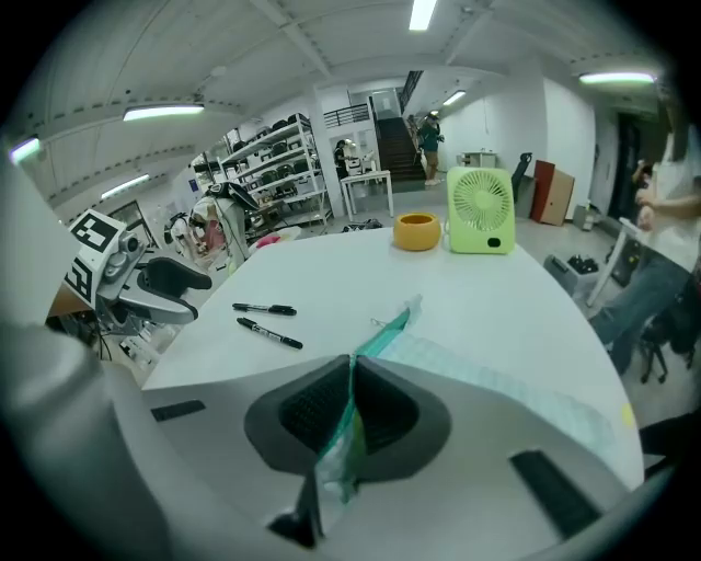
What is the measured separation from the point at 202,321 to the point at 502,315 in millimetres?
506

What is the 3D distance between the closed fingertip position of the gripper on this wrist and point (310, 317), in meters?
0.14

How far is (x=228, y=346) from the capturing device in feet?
0.67

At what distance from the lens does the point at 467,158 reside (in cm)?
292.1

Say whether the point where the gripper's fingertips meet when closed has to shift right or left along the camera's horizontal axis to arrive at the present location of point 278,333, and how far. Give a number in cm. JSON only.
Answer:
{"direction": "left", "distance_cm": 9.8}

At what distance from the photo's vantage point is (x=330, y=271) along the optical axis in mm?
318

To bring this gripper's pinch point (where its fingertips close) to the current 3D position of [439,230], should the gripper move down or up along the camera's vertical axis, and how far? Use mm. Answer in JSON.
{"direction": "up", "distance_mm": 145}

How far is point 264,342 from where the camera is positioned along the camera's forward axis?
0.20 meters

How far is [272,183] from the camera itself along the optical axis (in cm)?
265.3

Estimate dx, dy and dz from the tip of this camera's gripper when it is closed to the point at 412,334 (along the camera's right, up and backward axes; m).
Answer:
(0.075, -0.013, -0.071)

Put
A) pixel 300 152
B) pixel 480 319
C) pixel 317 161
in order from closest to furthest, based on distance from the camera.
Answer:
pixel 480 319
pixel 300 152
pixel 317 161

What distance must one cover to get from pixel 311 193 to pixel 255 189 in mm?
1230

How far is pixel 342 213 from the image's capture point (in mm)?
3281

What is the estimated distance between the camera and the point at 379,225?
2226 millimetres

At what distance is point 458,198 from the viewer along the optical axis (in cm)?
26.1

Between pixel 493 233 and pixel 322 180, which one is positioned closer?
pixel 493 233

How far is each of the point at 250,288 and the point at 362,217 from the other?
2849 mm

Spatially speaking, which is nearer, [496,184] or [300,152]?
[496,184]

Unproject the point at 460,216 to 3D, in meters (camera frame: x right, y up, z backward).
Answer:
(0.199, 0.113, -0.266)

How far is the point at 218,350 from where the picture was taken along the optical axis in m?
0.20

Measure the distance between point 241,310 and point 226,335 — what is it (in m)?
0.06

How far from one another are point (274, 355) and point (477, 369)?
23.3 centimetres

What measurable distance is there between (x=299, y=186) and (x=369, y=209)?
143.0 cm

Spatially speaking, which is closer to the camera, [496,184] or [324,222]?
[496,184]

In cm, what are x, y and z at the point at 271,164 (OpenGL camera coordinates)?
(-158.1, 216.1, -263.8)

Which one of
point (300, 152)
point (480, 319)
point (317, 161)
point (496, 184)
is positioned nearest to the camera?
point (480, 319)

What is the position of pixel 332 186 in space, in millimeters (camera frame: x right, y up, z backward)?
(-407, 1764, -2987)
